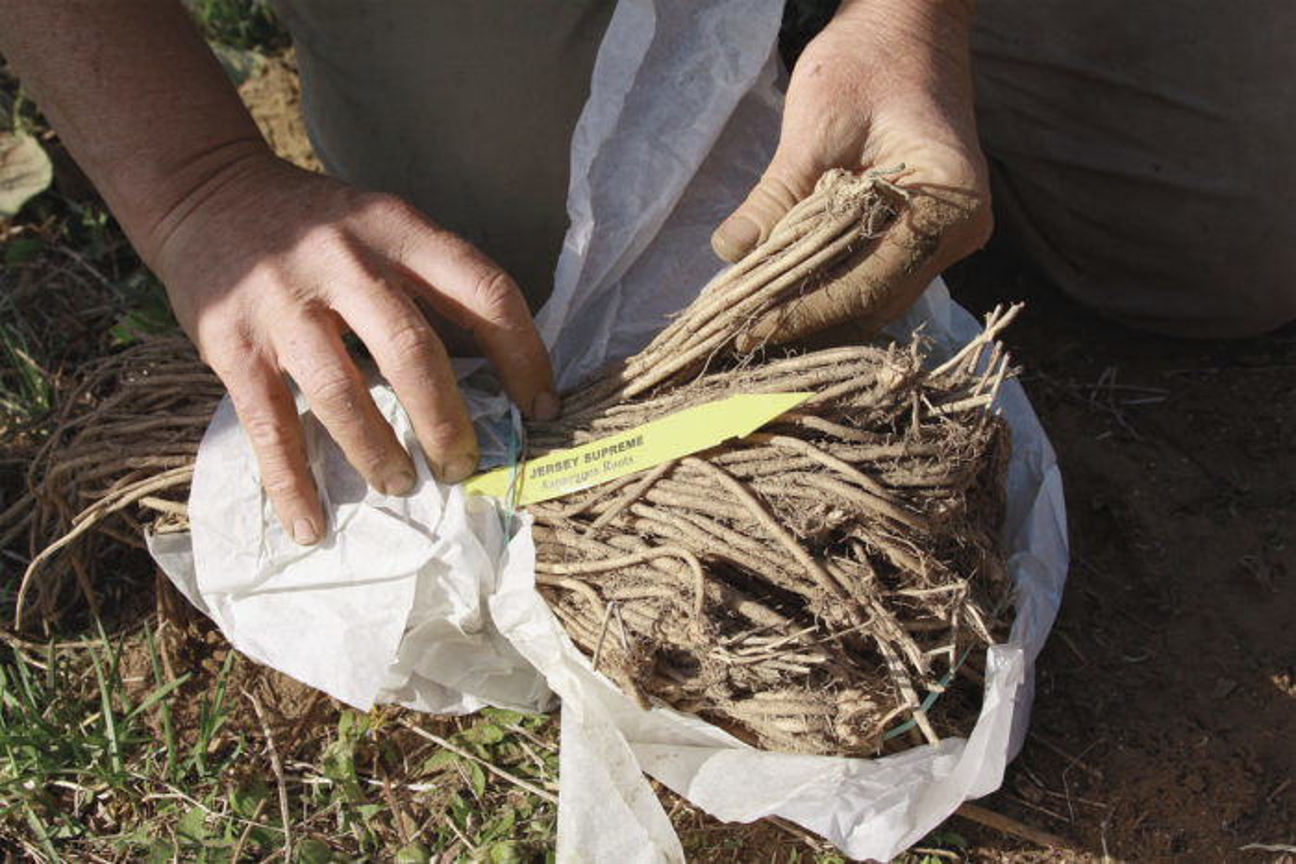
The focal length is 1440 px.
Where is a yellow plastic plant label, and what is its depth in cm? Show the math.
Location: (635, 448)
Endpoints: (469, 493), (810, 396)
Size in the image = √((810 − 469)² + (493 − 396)²) = 355 px
Actual size ≈ 14.5 cm
Depth = focal length × actual size ÷ size in the image = 1440 × 14.5 ÷ 355 = 58.8 cm
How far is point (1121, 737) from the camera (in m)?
0.684
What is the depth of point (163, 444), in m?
0.659
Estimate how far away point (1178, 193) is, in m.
0.828
